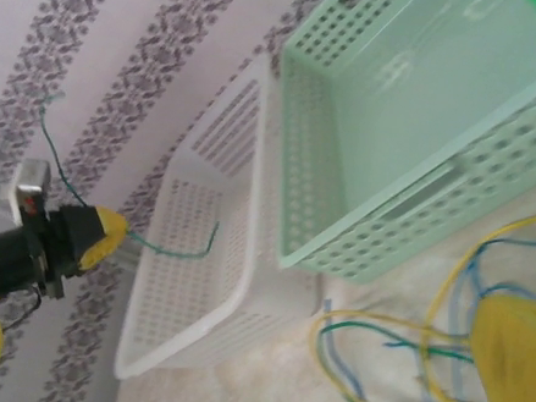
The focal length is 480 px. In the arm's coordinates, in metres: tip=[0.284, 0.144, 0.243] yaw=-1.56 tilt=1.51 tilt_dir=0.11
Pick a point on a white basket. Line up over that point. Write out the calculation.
White basket: at (197, 329)
Where the gripper would land: right of the picture
Error right in the picture ≈ -0.243 m
Error up in the picture ≈ 0.194 m
Picture right, in the arm's axes = (cos(yaw), sin(yaw)) = (cos(-1.56), sin(-1.56)) = (0.011, -1.000)
Picture up, in the arm's axes = (-sin(yaw), cos(yaw)) = (1.000, 0.011)
Move = error right * picture right + error up * picture up = -0.243 * (0.011, -1.000) + 0.194 * (1.000, 0.011) = (0.191, 0.245) m
New position = tip + move = (0.284, 0.144) + (0.191, 0.245) = (0.475, 0.389) m
Distance to move = sqrt(0.191^2 + 0.245^2) = 0.311 m
Lined up already (within 0.02 m)? 0.311 >= 0.02, so no
